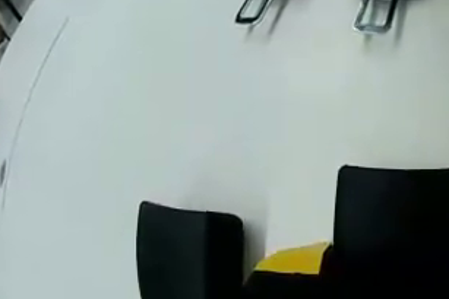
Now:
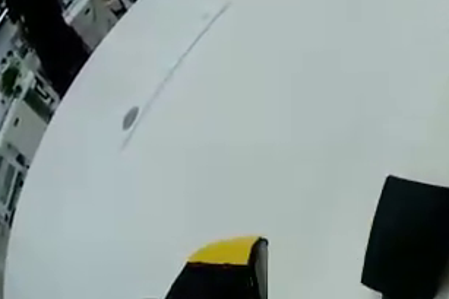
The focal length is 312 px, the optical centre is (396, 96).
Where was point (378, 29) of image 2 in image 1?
[174, 10]
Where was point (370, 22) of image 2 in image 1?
[169, 3]
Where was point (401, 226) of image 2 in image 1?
[162, 266]
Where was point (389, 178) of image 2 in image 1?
[143, 203]
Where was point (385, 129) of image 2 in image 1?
[166, 132]
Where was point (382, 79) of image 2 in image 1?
[168, 69]
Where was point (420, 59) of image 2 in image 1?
[208, 33]
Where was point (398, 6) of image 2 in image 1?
out of view
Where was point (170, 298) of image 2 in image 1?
on the gripper
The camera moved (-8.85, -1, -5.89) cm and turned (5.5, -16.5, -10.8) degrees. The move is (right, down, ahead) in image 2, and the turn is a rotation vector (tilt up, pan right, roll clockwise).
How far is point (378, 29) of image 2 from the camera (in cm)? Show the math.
Match in image 1: (174, 10)
Lens distortion: too large to triangulate
Depth by eye ~ 32.1 cm
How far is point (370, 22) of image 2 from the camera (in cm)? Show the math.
Match in image 1: (169, 3)
Lens distortion: too large to triangulate
Depth by eye ~ 33.0 cm
